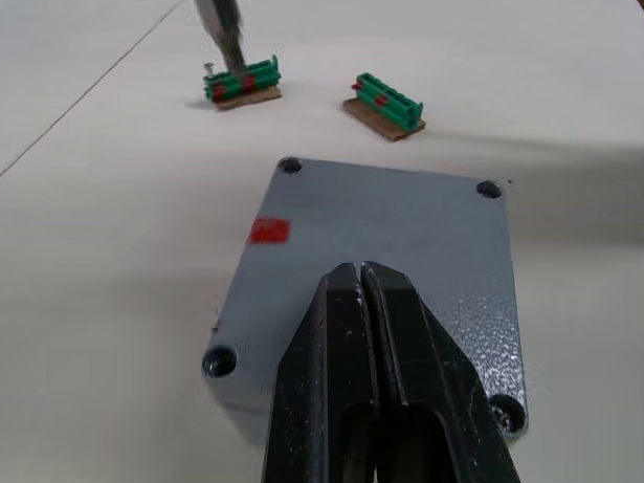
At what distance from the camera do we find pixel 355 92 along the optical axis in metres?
0.26

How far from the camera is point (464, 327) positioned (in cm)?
9.7

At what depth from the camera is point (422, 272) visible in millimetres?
107

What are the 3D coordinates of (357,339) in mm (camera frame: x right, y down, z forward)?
(6, 16, 67)

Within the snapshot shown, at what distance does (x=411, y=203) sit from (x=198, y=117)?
0.16m

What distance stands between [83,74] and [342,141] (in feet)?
0.60

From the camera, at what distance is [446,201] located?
122mm

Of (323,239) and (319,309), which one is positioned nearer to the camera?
(319,309)

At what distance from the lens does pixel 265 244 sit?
0.377ft

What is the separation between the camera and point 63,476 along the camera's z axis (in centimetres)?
11.6

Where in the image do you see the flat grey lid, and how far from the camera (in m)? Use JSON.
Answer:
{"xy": [386, 228], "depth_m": 0.117}

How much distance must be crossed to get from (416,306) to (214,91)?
208 millimetres

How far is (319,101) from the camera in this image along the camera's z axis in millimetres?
253

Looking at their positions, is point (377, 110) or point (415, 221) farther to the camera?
point (377, 110)

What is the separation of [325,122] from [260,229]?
14.0 centimetres

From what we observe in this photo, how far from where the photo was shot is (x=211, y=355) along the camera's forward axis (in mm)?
96

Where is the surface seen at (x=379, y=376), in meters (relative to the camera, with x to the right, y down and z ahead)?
(0.009, 0.022, 0.065)

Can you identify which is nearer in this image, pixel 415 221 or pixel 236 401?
pixel 236 401
